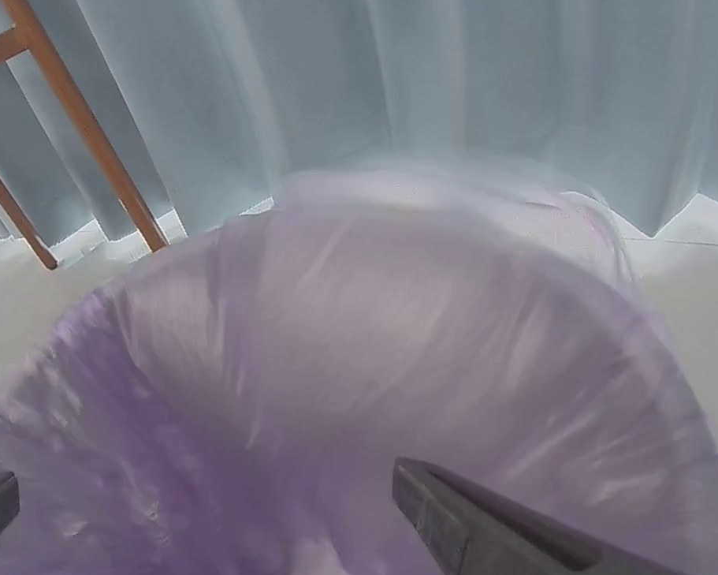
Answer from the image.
1. The point at x=366, y=76: less than 0.23m from camera? (Y/N)
N.
2. Q: distance between the point at x=61, y=273 and the point at x=366, y=76 (meters)?
0.619m.
3. So how far away from us is the point at x=366, y=117 in this picture (meters)?
0.489m.
4. Looking at this photo, what's the depth of the point at x=183, y=152 (meters)?
0.501m.
